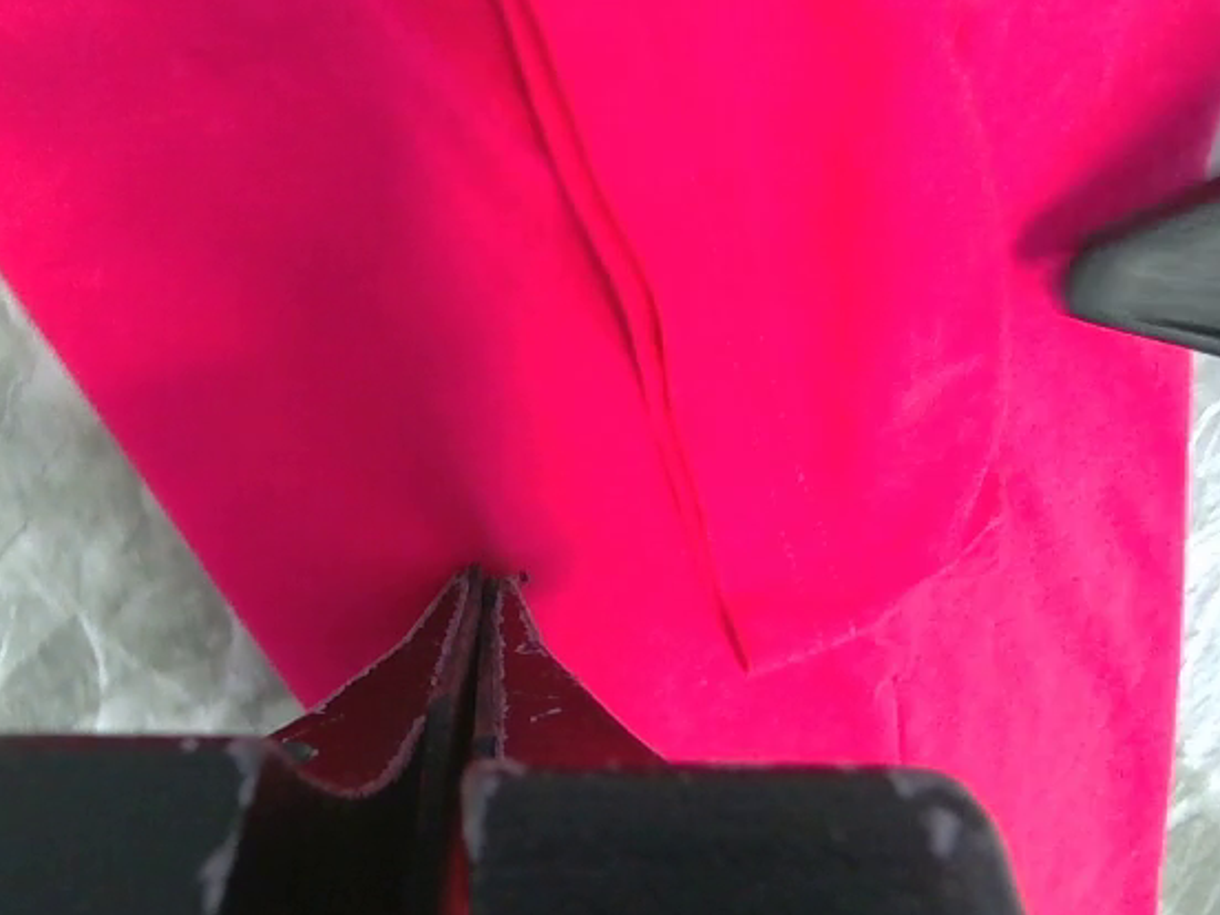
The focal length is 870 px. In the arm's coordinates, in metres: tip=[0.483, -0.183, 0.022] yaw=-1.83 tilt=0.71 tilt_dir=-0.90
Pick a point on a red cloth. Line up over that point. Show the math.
Red cloth: pixel (622, 277)
Going straight down, the gripper lands at: (476, 587)
Offset right in the picture ≈ 0.024 m
Offset up in the picture ≈ 0.053 m
Picture right, in the arm's axes = (cos(yaw), sin(yaw)) = (cos(-1.83), sin(-1.83)) = (-0.256, -0.967)
Picture up, in the arm's axes = (-sin(yaw), cos(yaw)) = (0.967, -0.256)
Move = offset right · picture right + offset up · picture up = 0.024 · (-0.256, -0.967) + 0.053 · (0.967, -0.256) = (0.045, -0.037) m
Target = tip + move = (0.483, -0.183) + (0.045, -0.037) = (0.528, -0.220) m
Length of the move = √(0.045² + (-0.037)²) = 0.058 m
Lined up before the move (within 0.02 m)? 0.058 ≥ 0.02, so no
